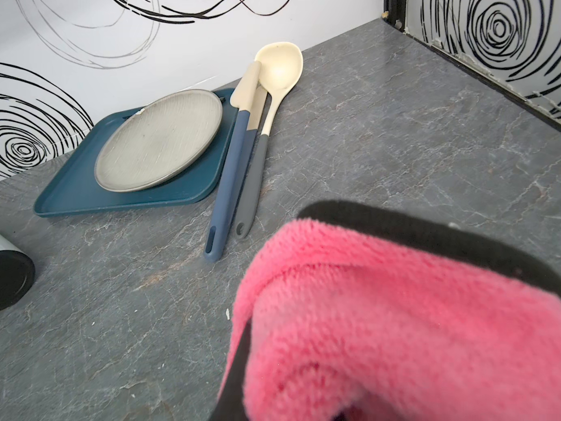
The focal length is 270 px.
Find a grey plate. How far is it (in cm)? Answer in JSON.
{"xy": [162, 139], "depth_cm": 42.0}
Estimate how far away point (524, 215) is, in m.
0.215
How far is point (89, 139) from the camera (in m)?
0.495
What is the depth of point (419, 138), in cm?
29.5
